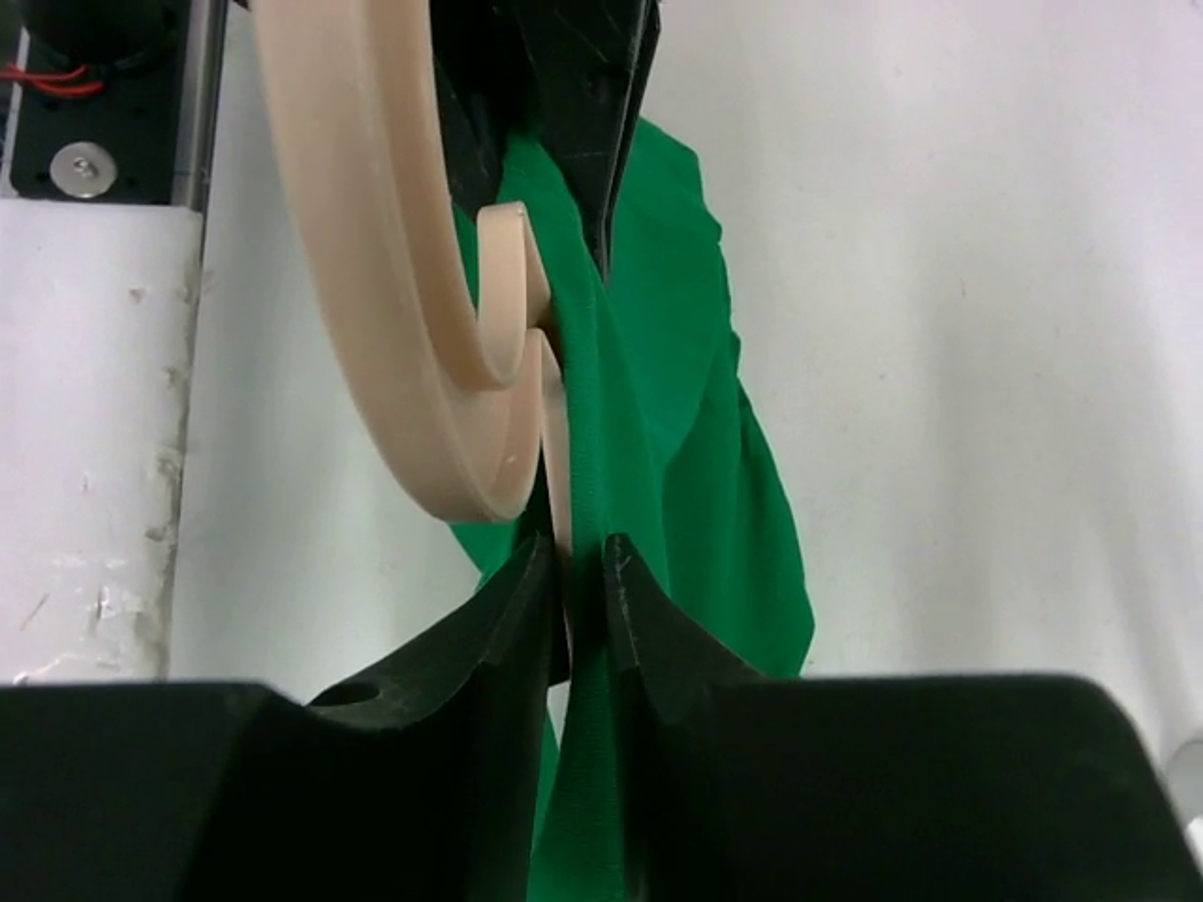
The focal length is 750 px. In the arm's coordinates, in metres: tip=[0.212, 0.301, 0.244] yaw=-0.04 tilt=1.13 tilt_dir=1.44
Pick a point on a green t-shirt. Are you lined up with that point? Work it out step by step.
Green t-shirt: pixel (670, 446)
Spot straight below the gripper: (579, 552)
Error right in the picture ≈ 0.066 m
Error up in the picture ≈ 0.070 m
Picture right, in the arm's axes = (cos(yaw), sin(yaw)) = (cos(-0.04), sin(-0.04)) = (0.999, -0.040)
Picture up, in the arm's axes = (-sin(yaw), cos(yaw)) = (0.040, 0.999)
Move = error right × picture right + error up × picture up = 0.066 × (0.999, -0.040) + 0.070 × (0.040, 0.999) = (0.069, 0.067) m
New position = tip + move = (0.212, 0.301) + (0.069, 0.067) = (0.281, 0.368) m
Distance to move = √(0.069² + 0.067²) = 0.096 m
Lined up (within 0.02 m)? 0.096 ≥ 0.02, so no
